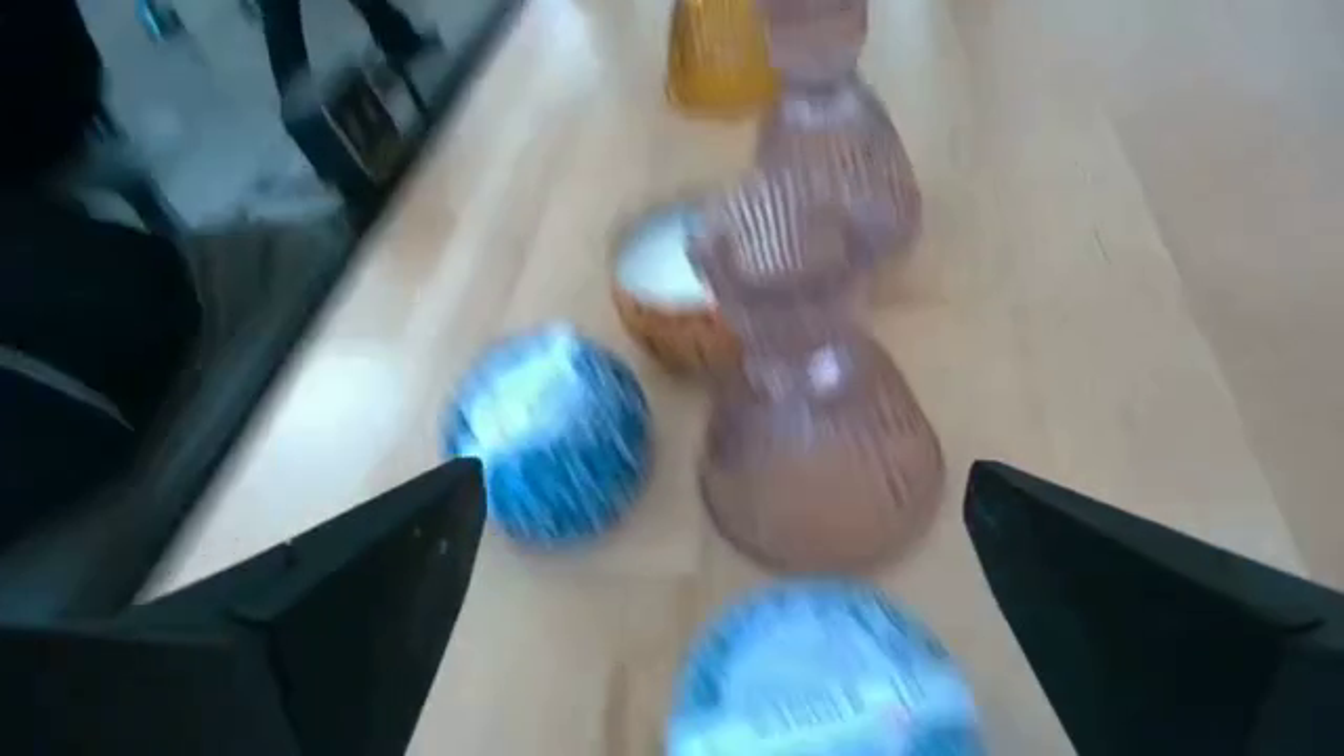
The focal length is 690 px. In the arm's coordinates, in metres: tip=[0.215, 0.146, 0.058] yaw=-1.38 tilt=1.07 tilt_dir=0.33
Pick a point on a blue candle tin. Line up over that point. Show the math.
Blue candle tin: pixel (549, 412)
Spot straight below the gripper: (774, 596)
Error right in the image ≈ -0.054 m
Error up in the image ≈ 0.055 m
Image right, in the arm's axes = (cos(yaw), sin(yaw)) = (cos(-1.38), sin(-1.38)) = (0.190, -0.982)
Image up, in the arm's axes = (-sin(yaw), cos(yaw)) = (0.982, 0.190)
Move = error right · image right + error up · image up = -0.054 · (0.190, -0.982) + 0.055 · (0.982, 0.190) = (0.044, 0.063) m
New position = tip + move = (0.215, 0.146) + (0.044, 0.063) = (0.259, 0.209) m
Length of the move = √(0.044² + 0.063²) = 0.077 m
Lined up already (within 0.02 m)? 0.077 ≥ 0.02, so no
